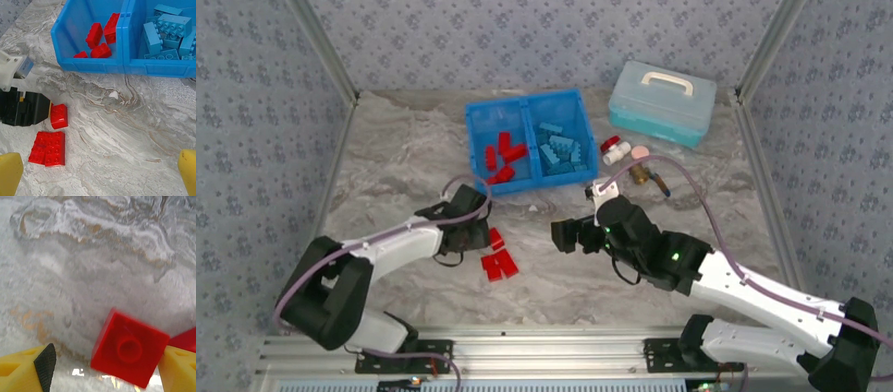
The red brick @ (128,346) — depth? ~8.4 centimetres
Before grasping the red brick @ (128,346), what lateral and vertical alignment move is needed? 1.2 centimetres to the right and 1.1 centimetres up
